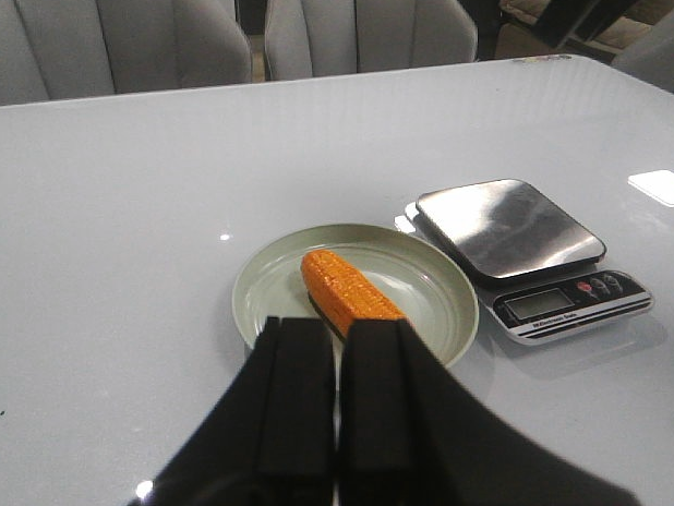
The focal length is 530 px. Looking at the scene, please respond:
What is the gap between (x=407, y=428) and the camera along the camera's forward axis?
86mm

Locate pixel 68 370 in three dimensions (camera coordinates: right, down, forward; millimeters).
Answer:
(-199, 86, 404)

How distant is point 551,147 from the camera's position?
0.732m

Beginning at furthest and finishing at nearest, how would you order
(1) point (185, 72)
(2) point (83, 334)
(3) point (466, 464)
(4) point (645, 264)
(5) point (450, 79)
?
1. (1) point (185, 72)
2. (5) point (450, 79)
3. (4) point (645, 264)
4. (2) point (83, 334)
5. (3) point (466, 464)

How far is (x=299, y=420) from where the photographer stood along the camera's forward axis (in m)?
0.084

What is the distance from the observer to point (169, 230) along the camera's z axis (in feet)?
1.799

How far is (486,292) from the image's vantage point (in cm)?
44.9

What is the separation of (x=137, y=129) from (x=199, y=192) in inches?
7.93

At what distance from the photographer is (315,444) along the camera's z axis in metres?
0.079

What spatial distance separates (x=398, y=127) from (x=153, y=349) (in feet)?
1.617

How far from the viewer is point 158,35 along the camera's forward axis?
3.458 feet

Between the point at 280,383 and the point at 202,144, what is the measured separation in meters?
0.658

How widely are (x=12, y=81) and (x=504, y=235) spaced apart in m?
0.892

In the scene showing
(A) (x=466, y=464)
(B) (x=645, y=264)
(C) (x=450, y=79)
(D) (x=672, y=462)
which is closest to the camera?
(A) (x=466, y=464)

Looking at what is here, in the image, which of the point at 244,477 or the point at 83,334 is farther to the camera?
the point at 83,334

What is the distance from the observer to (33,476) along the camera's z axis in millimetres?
339

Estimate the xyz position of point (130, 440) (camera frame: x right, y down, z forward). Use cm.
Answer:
(-13.6, 12.3, 36.1)

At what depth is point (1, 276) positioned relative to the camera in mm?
484

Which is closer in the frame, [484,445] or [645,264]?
[484,445]

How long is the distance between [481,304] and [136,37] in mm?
927

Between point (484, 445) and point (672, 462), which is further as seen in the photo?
point (672, 462)

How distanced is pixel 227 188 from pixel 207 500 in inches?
22.51

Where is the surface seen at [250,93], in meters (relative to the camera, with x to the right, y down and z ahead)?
(-0.140, -0.258, 0.856)
